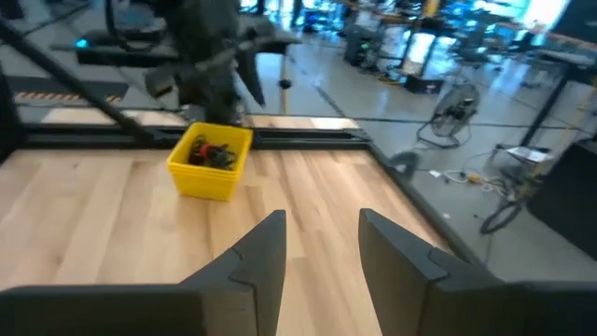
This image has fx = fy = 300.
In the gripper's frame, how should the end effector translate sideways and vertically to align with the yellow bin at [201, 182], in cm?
left 16.5 cm; down 13.6 cm
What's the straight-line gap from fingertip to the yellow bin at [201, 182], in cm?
41.5 cm
